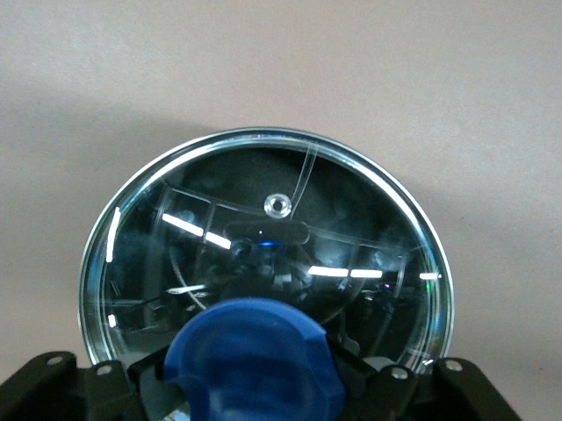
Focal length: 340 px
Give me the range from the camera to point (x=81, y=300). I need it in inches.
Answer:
6.6 inches
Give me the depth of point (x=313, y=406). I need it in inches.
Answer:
3.4 inches
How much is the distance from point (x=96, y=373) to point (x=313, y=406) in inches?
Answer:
2.6 inches
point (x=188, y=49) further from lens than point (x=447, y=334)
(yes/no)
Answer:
yes
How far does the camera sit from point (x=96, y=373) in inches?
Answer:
4.0 inches
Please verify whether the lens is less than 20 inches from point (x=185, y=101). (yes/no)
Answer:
yes
